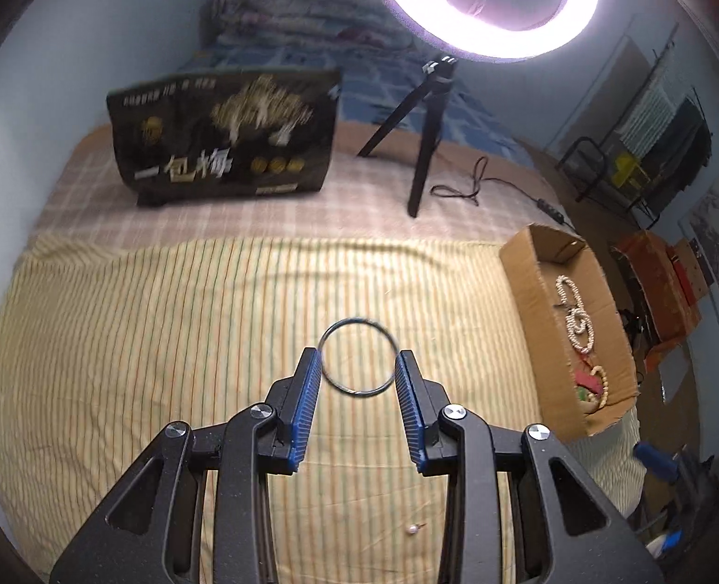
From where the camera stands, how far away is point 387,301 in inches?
10.86

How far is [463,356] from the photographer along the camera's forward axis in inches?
10.55

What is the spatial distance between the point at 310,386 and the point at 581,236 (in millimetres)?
1671

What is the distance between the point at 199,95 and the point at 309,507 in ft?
1.178

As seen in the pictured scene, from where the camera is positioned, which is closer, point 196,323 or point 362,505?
point 362,505

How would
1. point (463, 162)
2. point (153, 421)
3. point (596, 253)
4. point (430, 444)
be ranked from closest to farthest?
point (430, 444) < point (153, 421) < point (463, 162) < point (596, 253)

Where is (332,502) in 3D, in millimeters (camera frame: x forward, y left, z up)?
(178, 20, -163)

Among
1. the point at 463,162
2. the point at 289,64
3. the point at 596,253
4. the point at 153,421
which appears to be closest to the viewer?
the point at 153,421

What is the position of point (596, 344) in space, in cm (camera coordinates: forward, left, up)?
(31.7, -35.6, -8.2)

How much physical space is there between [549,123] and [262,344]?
227.1 centimetres

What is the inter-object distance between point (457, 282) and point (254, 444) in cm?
28.4

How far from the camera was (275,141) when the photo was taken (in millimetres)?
252

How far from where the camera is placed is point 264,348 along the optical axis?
22.5 centimetres

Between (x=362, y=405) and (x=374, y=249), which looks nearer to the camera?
(x=362, y=405)

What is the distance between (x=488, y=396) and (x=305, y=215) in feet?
0.890

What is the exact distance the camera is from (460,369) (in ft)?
0.851

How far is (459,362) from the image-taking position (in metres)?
0.263

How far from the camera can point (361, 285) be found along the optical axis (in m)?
0.276

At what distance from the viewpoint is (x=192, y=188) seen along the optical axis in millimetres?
259

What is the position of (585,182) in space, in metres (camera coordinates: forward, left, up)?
(1.633, -1.800, 0.850)

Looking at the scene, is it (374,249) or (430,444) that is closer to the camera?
(430,444)

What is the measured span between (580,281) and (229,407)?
1.603 feet

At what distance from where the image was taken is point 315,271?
0.884 feet
